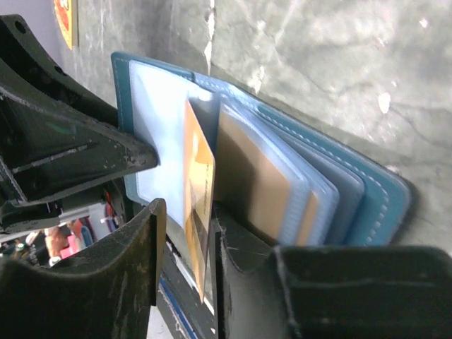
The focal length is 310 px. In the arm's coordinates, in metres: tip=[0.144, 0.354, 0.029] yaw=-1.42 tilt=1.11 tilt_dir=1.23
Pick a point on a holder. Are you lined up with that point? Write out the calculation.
Holder: pixel (382, 194)
Where the gripper would land if it went straight down: (190, 205)
Offset right in the image ~ 0.077 m
Offset up in the image ~ 0.039 m
Image right, in the arm's axes = (cos(yaw), sin(yaw)) = (cos(-1.42), sin(-1.42)) = (0.150, -0.989)
Image up, in the arm's axes = (-sin(yaw), cos(yaw)) = (0.989, 0.150)
Move = offset right * image right + offset up * image up = 0.077 * (0.150, -0.989) + 0.039 * (0.989, 0.150) = (0.050, -0.070) m
New position = tip + move = (0.144, 0.354) + (0.050, -0.070) = (0.194, 0.284) m
Distance to move = sqrt(0.050**2 + (-0.070)**2) = 0.086 m
Lined up (within 0.02 m)? 0.086 >= 0.02, so no
